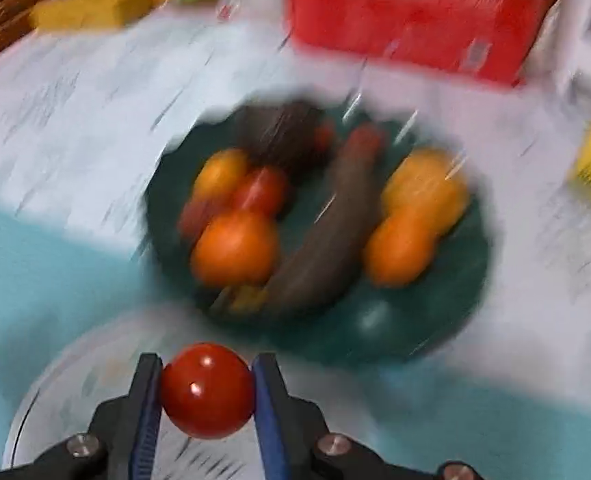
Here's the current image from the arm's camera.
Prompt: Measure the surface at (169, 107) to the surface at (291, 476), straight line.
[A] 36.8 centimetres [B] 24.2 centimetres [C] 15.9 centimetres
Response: [A]

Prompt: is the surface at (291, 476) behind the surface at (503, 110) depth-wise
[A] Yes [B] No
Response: [B]

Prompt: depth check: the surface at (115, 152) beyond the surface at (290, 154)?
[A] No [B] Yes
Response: [B]

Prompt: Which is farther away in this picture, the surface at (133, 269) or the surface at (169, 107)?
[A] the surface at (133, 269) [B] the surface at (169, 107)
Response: [B]

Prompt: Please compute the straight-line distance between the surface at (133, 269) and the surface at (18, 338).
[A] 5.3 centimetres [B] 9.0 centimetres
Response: [B]

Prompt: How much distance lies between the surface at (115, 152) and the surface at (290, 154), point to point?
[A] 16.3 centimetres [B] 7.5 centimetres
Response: [A]

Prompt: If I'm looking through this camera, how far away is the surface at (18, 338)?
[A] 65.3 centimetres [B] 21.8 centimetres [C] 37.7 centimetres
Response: [B]

